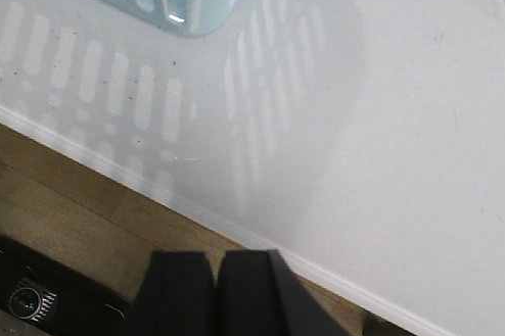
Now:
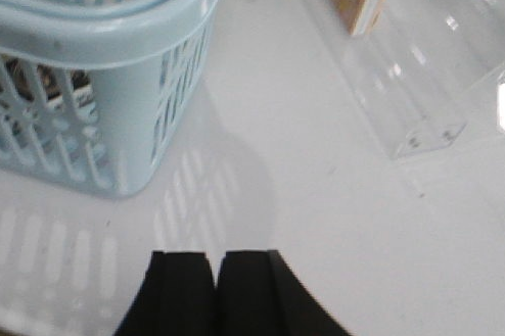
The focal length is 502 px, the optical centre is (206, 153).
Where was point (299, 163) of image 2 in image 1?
[401, 20]
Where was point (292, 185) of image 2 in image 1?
[388, 46]
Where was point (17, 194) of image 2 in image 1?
[77, 13]
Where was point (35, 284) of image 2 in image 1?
[94, 117]
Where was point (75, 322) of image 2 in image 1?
[133, 163]
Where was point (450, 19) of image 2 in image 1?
out of view
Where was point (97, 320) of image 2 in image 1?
[156, 164]
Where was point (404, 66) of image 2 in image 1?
out of view
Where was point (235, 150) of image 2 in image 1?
out of view
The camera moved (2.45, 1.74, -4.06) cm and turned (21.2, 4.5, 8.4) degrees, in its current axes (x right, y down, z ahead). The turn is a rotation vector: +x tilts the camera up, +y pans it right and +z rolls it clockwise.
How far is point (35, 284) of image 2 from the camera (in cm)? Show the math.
Same point in image 1: (94, 117)
Lens distortion: small
With the camera's turn undone = (94, 117) rotated by (-21.2, -4.5, -8.4) degrees = (55, 330)
Disparity in y = 330 - 284 = 46 px
Pixels from centre = 330 - 153 = 177 px
Depth = (focal length × move down - pixels from centre × move ahead) / disparity = (502 × 1.74 - 177 × (-4.06)) / 46 = (873.48 - (-718.62)) / 46 = 1592.1 / 46 = 34.6 cm
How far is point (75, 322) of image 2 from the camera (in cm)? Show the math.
Same point in image 1: (133, 163)
Lens distortion: small
With the camera's turn undone = (133, 163) rotated by (-21.2, -4.5, -8.4) degrees = (101, 376)
Disparity in y = 376 - 322 = 54 px
Pixels from centre = 376 - 153 = 223 px
Depth = (focal length × move down - pixels from centre × move ahead) / disparity = (502 × 1.74 - 223 × (-4.06)) / 54 = (873.48 - (-905.38)) / 54 = 1778.86 / 54 = 32.9 cm
